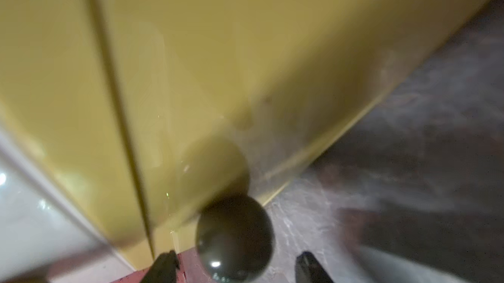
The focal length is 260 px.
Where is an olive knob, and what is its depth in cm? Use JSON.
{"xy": [234, 230], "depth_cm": 8.2}
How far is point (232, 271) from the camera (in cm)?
8.2
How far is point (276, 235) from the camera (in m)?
0.143
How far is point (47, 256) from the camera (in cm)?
6.5
